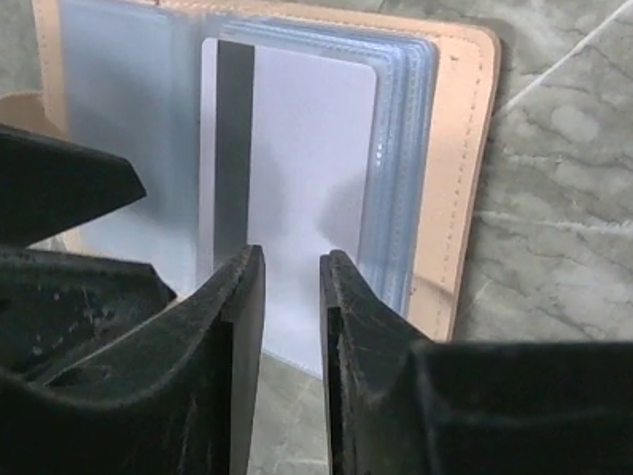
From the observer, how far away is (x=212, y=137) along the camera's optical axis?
0.177 metres

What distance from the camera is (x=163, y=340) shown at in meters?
0.089

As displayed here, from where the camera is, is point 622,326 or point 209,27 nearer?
point 622,326

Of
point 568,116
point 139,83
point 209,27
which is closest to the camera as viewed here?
point 568,116

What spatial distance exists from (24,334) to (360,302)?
0.083 metres

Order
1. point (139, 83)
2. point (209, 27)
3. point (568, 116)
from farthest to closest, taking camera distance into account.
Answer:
point (139, 83) → point (209, 27) → point (568, 116)

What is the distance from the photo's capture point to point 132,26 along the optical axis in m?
0.184

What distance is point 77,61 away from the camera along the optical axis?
20.3 centimetres

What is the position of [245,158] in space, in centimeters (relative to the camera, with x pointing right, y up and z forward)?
(-2.0, 2.2, 17.3)

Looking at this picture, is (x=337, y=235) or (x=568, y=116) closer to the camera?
(x=568, y=116)

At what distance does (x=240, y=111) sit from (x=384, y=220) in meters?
0.049

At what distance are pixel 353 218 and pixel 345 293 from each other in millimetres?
55

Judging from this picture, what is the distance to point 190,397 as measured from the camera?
6.5 cm

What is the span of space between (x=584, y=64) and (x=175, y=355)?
102mm

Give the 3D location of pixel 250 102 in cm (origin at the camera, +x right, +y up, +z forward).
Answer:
(-1.8, 3.6, 16.5)

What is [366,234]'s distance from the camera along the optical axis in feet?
0.539

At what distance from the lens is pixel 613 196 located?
136 millimetres

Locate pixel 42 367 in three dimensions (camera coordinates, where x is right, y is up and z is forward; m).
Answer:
(-0.063, -0.030, 0.146)

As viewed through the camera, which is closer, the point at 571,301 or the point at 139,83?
the point at 571,301

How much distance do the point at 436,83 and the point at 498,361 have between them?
0.118 m

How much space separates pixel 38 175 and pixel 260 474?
0.433 ft

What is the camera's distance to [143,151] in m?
0.200

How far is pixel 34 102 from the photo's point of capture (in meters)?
0.226
